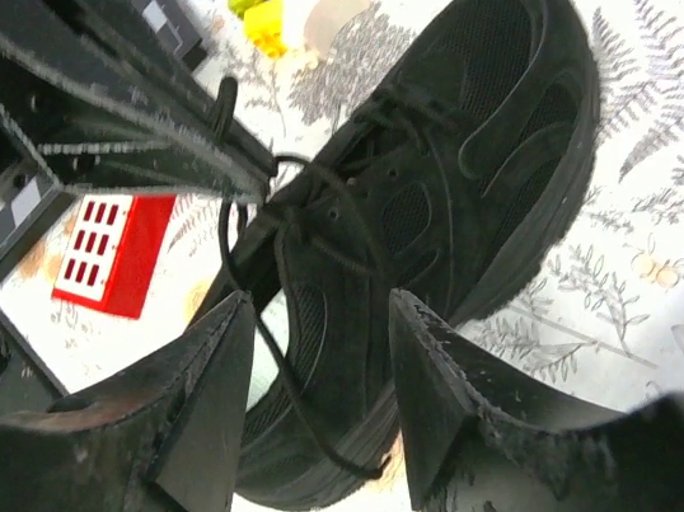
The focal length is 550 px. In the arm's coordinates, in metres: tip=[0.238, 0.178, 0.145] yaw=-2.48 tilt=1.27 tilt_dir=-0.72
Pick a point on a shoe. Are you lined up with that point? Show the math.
Shoe: pixel (427, 208)
Where the gripper would land if it went straight down: (476, 356)
Error right in the image ~ 0.007 m, ignoring height (the point only appears left of the landing spot because of the viewpoint)
Error up in the image ~ 0.051 m
Image right, in the arm's axes = (cos(yaw), sin(yaw)) = (cos(-2.48), sin(-2.48)) = (-0.789, -0.614)
Image up, in the arm's axes = (-sin(yaw), cos(yaw)) = (0.614, -0.789)
Move = error right * image right + error up * image up = 0.007 * (-0.789, -0.614) + 0.051 * (0.614, -0.789) = (0.026, -0.045) m
Target = tip + move = (0.238, 0.178) + (0.026, -0.045) = (0.264, 0.133) m
Length of the move = sqrt(0.026**2 + (-0.045)**2) = 0.052 m
Lined up (within 0.02 m)? 0.052 >= 0.02, so no
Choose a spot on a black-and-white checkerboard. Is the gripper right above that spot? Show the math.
Black-and-white checkerboard: pixel (165, 8)
Where the gripper would land if it went straight down: (476, 356)
Error right in the image ~ -0.218 m
Error up in the image ~ 0.289 m
Image right, in the arm's axes = (cos(yaw), sin(yaw)) = (cos(-2.48), sin(-2.48)) = (-0.789, -0.614)
Image up, in the arm's axes = (-sin(yaw), cos(yaw)) = (0.614, -0.789)
Move = error right * image right + error up * image up = -0.218 * (-0.789, -0.614) + 0.289 * (0.614, -0.789) = (0.349, -0.094) m
Target = tip + move = (0.238, 0.178) + (0.349, -0.094) = (0.587, 0.084) m
Length of the move = sqrt(0.349**2 + (-0.094)**2) = 0.361 m
Lined up (within 0.02 m)? 0.361 >= 0.02, so no
